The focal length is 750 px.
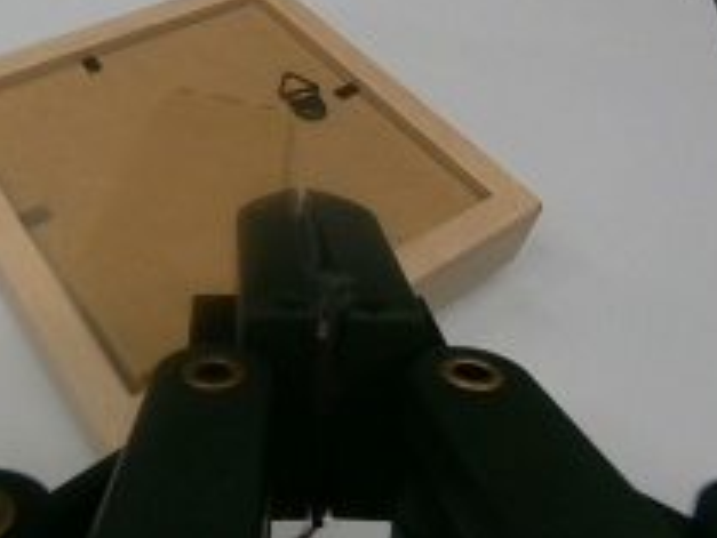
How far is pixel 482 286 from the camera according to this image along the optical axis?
21.5 centimetres

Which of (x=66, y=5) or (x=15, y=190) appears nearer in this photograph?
(x=15, y=190)

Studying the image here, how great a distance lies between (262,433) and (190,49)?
0.574 feet

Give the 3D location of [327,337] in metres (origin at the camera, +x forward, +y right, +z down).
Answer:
(0.080, -0.004, 0.007)

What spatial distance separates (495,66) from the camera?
0.913 feet

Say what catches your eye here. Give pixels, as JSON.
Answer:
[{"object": "small hanger", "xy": [296, 94]}]

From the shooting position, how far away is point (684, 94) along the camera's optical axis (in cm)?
28.8

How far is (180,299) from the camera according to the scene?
156 millimetres

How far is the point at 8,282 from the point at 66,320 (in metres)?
0.017

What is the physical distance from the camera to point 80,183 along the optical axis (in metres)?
0.175

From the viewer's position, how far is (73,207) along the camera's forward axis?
17.0cm

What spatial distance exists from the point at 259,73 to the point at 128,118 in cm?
4.3

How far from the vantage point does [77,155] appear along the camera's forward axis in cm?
18.1

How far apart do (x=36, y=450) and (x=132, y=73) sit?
107 mm

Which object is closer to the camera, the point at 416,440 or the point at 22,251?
the point at 416,440

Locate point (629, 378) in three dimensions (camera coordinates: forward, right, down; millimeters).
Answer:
(207, 67, 27)

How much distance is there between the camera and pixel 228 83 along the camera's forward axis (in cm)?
20.9

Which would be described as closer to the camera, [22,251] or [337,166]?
[22,251]
